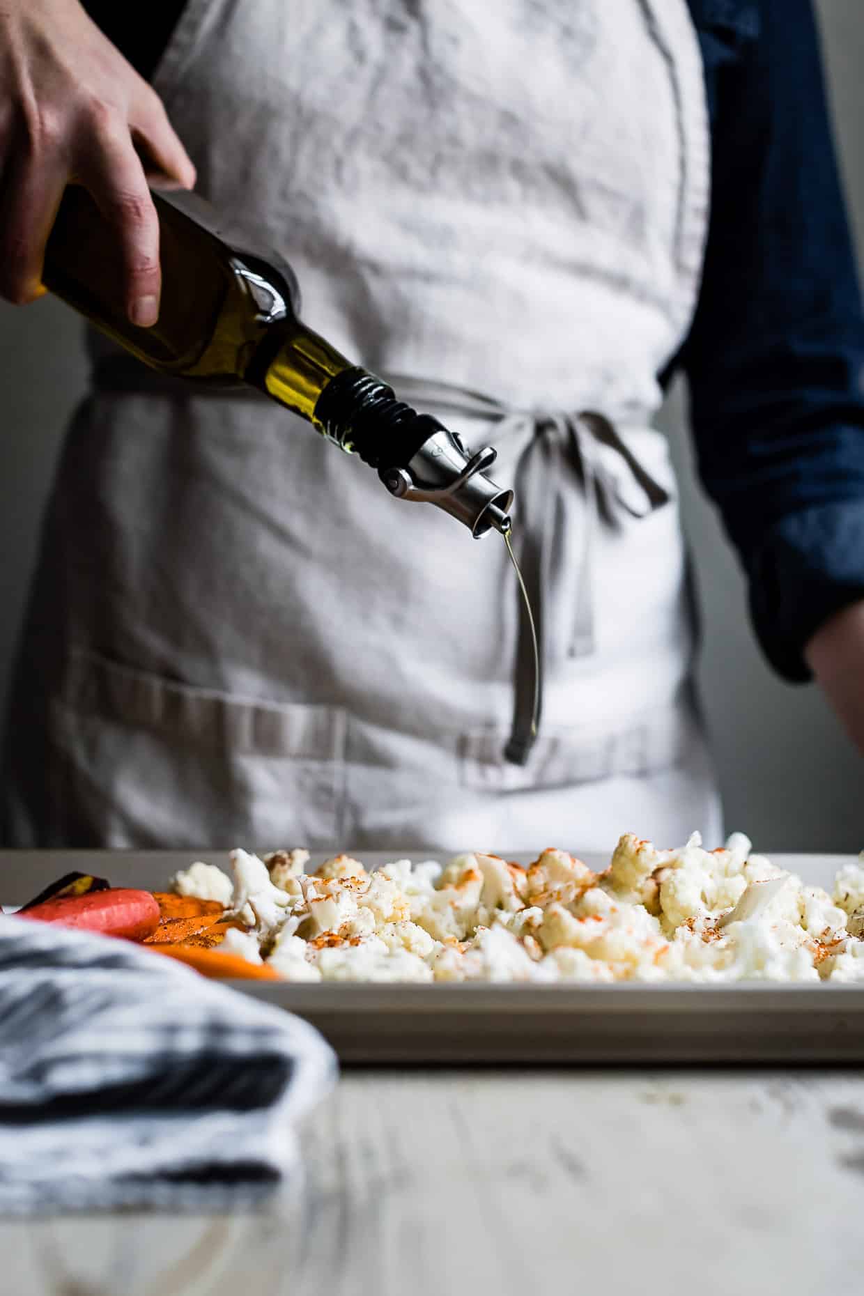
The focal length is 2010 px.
At what distance from the camera does the charred vegetable piece near (102,913) appear? Answer: 0.89m.
depth of the apron pocket near (191,764) Answer: 1.36m.
Out of the surface at (817,240) and the olive oil bottle near (260,349), which one is the farther away? Answer: The surface at (817,240).
Estimate the distance from the camera to the surface at (598,818). Answer: 1.41m.
